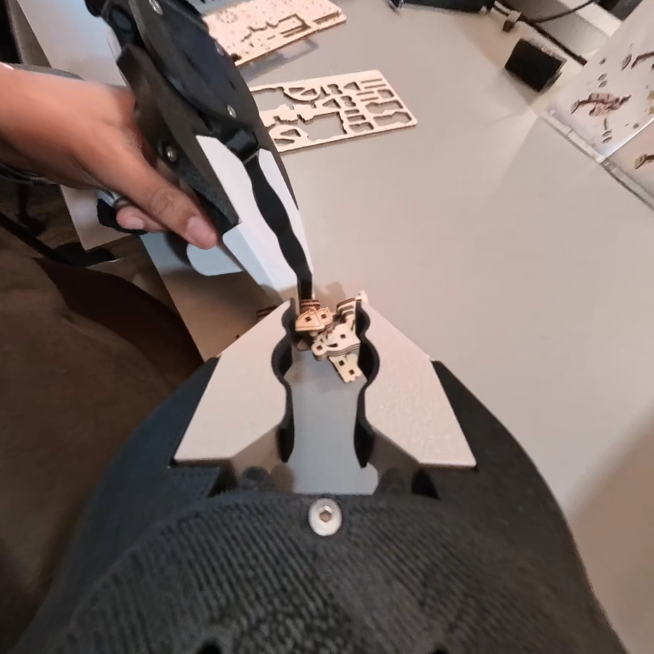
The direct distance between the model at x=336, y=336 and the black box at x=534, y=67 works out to 42.1 cm.
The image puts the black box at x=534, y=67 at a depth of 32.3 cm.
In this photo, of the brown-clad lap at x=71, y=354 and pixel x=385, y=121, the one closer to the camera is the brown-clad lap at x=71, y=354.
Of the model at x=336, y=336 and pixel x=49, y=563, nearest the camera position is pixel x=49, y=563.
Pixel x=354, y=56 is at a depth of 31.6 cm.
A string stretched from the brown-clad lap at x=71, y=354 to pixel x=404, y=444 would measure 16.4 cm.
